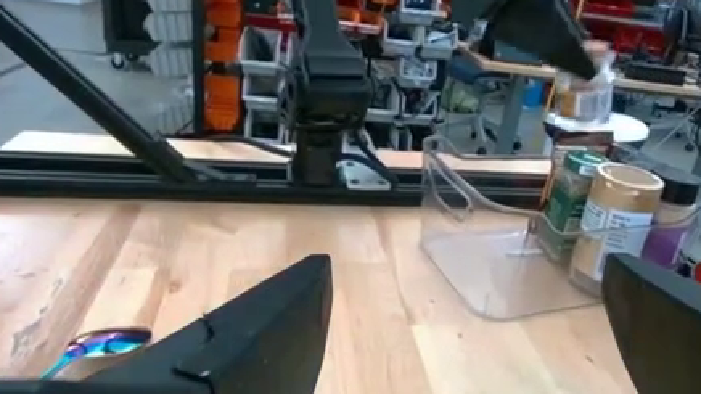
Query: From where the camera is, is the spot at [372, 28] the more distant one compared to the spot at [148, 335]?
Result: yes
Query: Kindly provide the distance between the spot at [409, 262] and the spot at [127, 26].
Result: Somewhere around 350.3 centimetres.
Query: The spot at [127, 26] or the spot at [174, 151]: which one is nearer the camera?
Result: That would be the spot at [174, 151].
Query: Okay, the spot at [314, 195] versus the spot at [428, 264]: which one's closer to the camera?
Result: The spot at [428, 264] is closer to the camera.
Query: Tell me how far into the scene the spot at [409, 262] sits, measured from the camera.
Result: 49.2 centimetres, roughly.
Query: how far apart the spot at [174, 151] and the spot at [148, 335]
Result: ~23.3 centimetres
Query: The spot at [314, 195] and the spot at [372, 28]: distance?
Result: Estimated: 162.8 centimetres.
